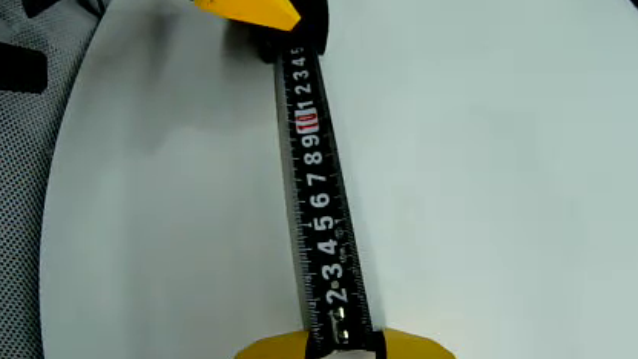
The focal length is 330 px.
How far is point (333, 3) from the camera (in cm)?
20.5
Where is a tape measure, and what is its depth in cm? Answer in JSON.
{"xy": [327, 255], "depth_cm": 11.9}
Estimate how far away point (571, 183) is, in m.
0.149
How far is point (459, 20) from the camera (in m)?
0.193
